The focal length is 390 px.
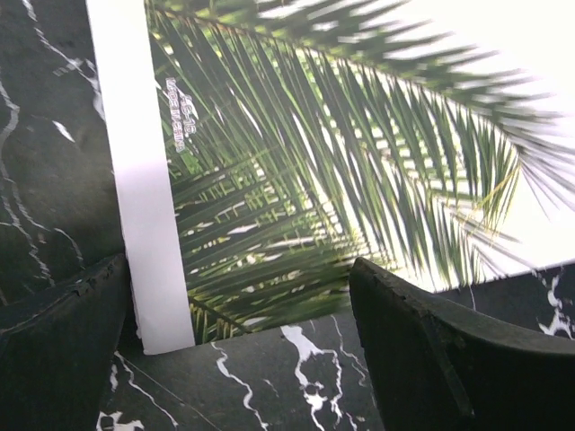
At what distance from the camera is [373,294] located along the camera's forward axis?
124 mm

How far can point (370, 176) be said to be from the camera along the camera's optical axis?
0.159m

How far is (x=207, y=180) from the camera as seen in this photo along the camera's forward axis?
142 mm

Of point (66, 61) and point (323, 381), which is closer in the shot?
point (66, 61)

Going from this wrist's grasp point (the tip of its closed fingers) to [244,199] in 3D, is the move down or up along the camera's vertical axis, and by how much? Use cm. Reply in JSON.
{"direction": "up", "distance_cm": 2.5}

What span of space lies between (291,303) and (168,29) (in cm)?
11.3

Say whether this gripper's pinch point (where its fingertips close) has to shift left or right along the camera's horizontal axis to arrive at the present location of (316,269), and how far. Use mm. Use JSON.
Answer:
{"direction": "right", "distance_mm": 30}

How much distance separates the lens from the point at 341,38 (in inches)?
6.05

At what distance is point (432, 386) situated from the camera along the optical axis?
3.45 inches

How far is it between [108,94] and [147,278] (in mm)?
69

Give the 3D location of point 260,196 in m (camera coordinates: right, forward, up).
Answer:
(-0.010, 0.147, 0.007)

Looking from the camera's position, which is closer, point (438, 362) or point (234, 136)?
point (438, 362)

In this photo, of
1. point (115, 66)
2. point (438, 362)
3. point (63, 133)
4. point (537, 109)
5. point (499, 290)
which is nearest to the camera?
point (438, 362)

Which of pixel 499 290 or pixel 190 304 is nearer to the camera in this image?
pixel 190 304

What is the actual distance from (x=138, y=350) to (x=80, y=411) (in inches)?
2.95

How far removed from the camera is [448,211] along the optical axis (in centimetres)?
17.0

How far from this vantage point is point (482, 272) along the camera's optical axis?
0.584 feet

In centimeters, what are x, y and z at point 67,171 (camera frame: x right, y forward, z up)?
(-9.4, 15.6, 1.9)

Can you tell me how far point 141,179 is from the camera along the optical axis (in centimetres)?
13.7

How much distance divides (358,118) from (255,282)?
75mm

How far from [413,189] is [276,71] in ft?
0.238

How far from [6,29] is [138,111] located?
72 mm

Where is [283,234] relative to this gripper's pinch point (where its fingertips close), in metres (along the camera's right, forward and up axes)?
(0.017, 0.002, 0.012)

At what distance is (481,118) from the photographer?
0.173m

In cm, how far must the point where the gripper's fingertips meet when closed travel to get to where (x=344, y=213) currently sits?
4.6

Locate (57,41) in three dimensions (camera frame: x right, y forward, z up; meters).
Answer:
(-0.095, 0.152, 0.073)

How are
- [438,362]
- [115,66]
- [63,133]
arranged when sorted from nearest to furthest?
[438,362]
[115,66]
[63,133]
